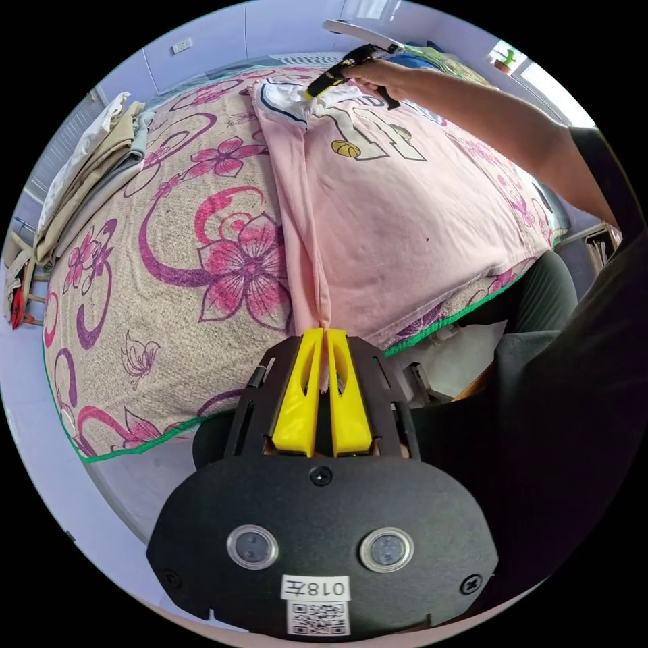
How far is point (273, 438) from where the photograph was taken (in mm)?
63

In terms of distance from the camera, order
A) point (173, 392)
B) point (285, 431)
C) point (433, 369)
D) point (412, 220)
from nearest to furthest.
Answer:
point (285, 431) < point (173, 392) < point (412, 220) < point (433, 369)

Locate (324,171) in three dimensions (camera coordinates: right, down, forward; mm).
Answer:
(-4, -241, 229)

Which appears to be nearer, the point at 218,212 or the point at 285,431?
the point at 285,431

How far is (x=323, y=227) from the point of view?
8.43 inches

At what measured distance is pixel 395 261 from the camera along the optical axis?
0.225 metres

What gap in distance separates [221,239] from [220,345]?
0.131 metres

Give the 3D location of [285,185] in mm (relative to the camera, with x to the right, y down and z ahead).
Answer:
(-59, -204, 217)

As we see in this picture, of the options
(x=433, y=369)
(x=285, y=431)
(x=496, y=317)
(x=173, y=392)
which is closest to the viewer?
(x=285, y=431)

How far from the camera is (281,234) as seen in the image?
209mm

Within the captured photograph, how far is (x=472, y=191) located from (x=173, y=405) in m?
0.672

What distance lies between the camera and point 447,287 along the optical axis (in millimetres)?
237

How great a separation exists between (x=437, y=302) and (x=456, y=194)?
247mm

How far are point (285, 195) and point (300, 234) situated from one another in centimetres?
7.2

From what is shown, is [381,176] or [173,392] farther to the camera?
[381,176]

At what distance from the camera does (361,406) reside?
2.94 inches

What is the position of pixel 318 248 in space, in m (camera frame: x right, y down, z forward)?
(-0.010, -0.096, 0.210)

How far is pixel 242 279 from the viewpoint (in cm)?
19.9

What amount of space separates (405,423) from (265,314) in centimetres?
17.7

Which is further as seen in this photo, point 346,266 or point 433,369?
point 433,369

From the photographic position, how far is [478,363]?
994mm

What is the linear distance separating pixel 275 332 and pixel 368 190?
24.4 centimetres

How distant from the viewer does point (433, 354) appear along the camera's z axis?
3.107ft
